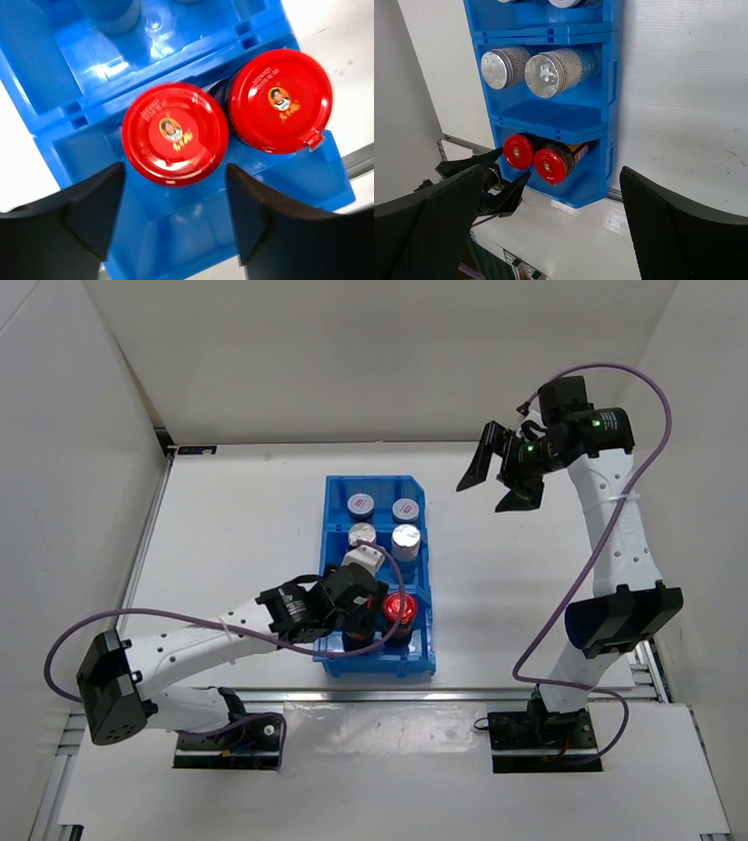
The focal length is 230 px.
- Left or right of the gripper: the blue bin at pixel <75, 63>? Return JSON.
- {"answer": "left"}
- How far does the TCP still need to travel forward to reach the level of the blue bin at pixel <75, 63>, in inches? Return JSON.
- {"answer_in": 6.0}
